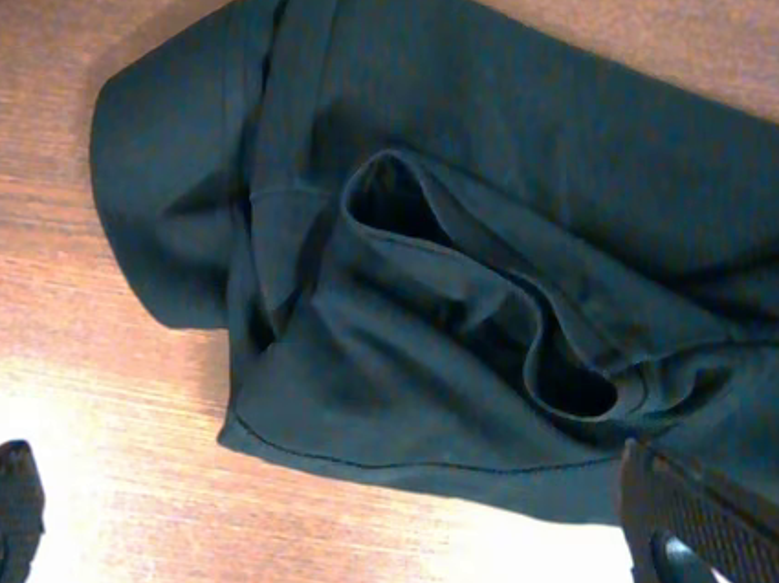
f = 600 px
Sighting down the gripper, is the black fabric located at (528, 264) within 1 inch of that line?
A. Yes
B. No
B
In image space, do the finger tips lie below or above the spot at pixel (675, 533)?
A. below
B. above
B
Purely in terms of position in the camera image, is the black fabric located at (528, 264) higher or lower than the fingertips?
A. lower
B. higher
B
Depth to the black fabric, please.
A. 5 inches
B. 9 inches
B
